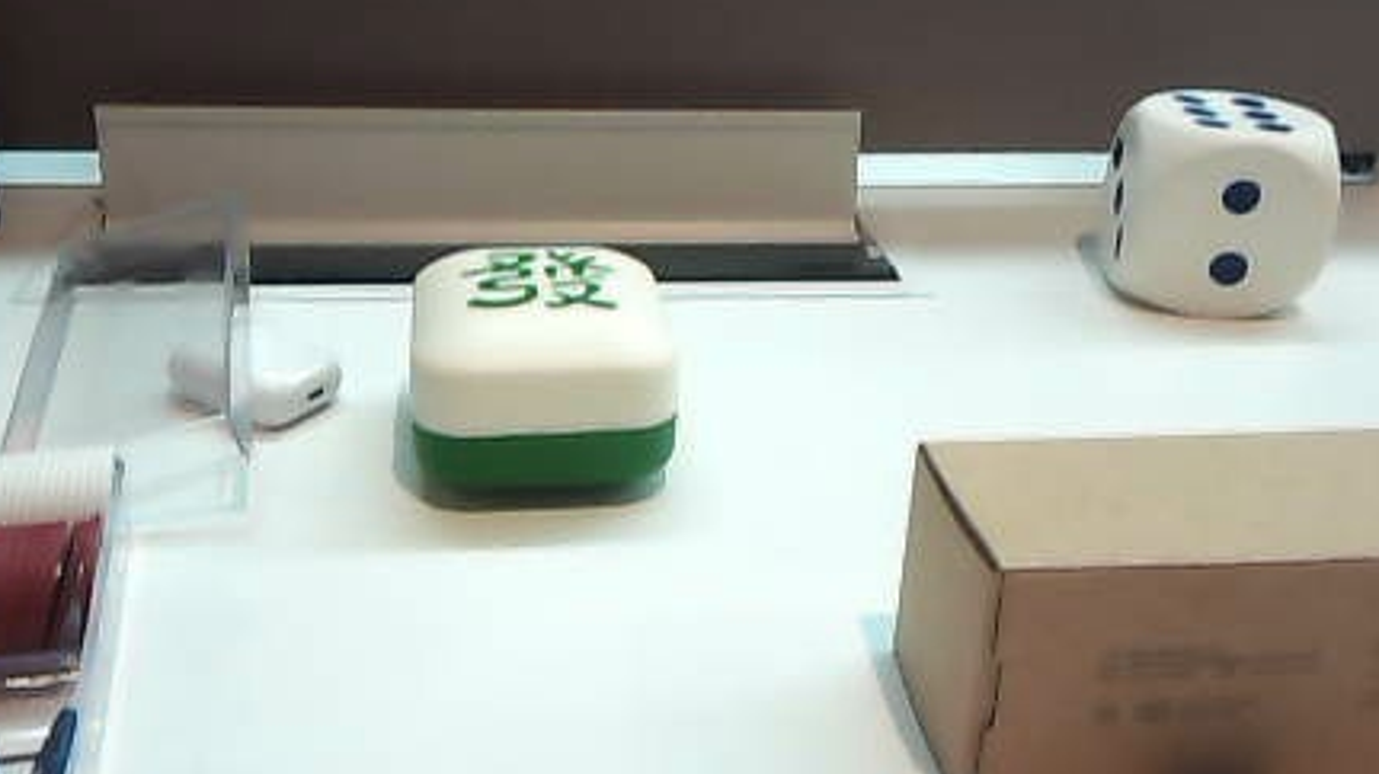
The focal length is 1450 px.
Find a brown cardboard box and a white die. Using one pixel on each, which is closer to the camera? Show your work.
Brown cardboard box: at (1143, 615), depth ≈ 33.0 cm
White die: at (1220, 183), depth ≈ 60.4 cm
Compare the depths: 33.0 < 60.4
Answer: brown cardboard box
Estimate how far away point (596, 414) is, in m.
0.454
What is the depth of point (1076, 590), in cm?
32.5
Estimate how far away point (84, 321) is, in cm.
58.6
